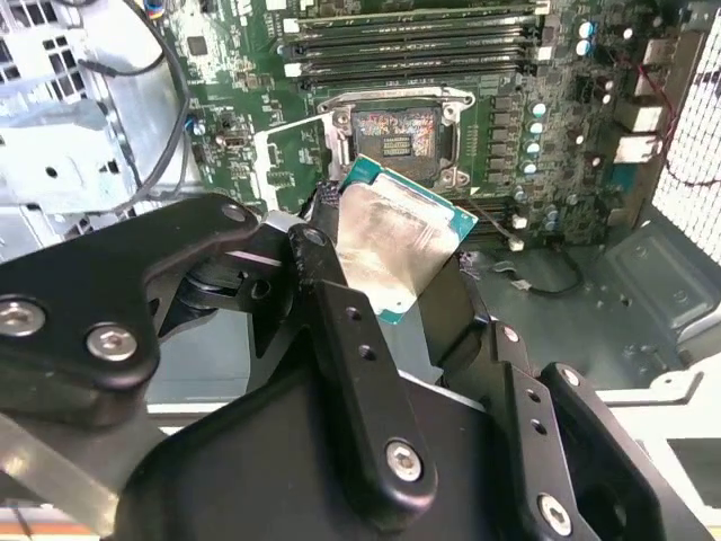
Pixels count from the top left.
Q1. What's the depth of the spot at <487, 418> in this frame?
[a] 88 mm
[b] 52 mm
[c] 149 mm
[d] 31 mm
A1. [a]

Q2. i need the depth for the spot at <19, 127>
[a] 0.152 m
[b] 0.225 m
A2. [b]

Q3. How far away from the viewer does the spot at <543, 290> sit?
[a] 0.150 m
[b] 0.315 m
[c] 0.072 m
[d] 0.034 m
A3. [b]

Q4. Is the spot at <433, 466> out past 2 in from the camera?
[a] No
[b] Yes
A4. [b]

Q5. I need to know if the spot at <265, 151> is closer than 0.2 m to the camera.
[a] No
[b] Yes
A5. [a]

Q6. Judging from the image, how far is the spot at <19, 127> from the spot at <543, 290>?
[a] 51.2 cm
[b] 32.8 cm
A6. [b]

